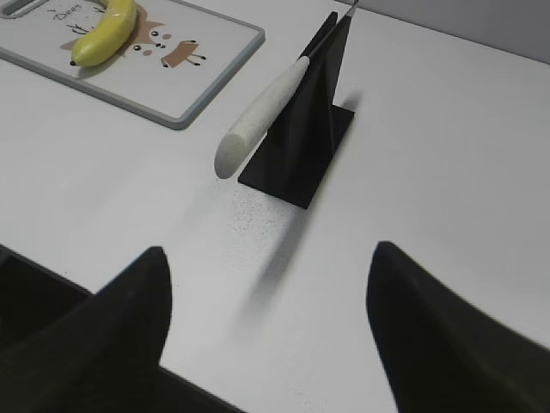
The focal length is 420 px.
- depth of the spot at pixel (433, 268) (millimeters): 388
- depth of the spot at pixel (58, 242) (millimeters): 379
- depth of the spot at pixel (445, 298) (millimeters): 88
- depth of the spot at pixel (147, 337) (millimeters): 98
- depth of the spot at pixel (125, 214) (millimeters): 401
